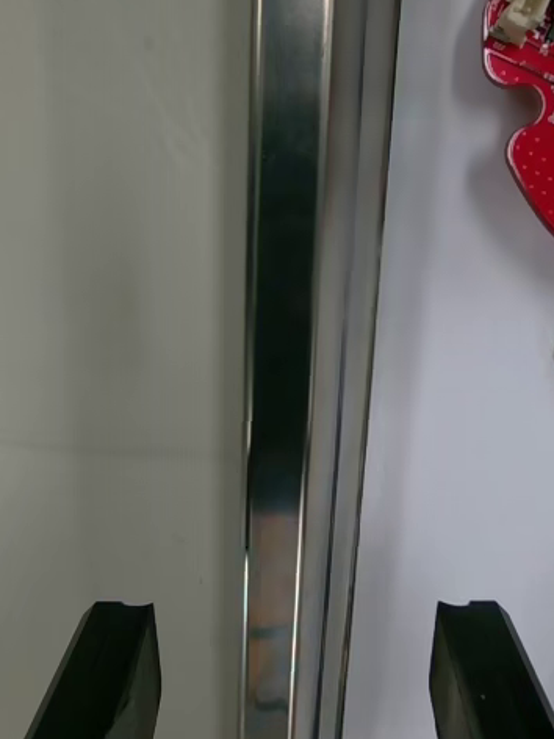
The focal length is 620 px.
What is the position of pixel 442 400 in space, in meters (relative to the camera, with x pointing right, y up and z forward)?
(0.036, -0.006, 0.133)

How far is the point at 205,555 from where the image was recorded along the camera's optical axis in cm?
15.7

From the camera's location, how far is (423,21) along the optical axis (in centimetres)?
10.5

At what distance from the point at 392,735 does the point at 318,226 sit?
5.70 inches

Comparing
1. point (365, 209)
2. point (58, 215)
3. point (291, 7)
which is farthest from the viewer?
point (58, 215)

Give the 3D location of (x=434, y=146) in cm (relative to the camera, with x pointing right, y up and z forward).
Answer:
(3.0, 4.2, 11.3)

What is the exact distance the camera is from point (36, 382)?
0.143 meters

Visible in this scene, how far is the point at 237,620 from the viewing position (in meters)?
0.164

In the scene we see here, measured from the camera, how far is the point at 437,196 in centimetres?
11.7

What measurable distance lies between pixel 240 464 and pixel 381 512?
3.4 cm

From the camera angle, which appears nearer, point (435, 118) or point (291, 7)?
point (291, 7)

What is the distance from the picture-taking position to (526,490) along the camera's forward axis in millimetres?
140

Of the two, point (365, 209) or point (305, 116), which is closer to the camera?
point (305, 116)

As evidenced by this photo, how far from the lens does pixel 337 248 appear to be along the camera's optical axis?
98 millimetres

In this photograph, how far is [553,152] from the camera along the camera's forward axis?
100 millimetres

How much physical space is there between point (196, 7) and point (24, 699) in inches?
7.21

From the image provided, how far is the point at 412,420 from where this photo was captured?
135 mm

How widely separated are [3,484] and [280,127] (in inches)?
4.48

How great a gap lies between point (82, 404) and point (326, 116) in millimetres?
89

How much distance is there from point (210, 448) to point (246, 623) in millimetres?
40

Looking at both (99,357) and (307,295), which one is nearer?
(307,295)

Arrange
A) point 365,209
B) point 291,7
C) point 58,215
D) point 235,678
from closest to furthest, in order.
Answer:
point 291,7 → point 365,209 → point 58,215 → point 235,678

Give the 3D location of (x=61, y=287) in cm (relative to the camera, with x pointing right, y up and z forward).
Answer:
(-4.6, 1.8, 13.3)
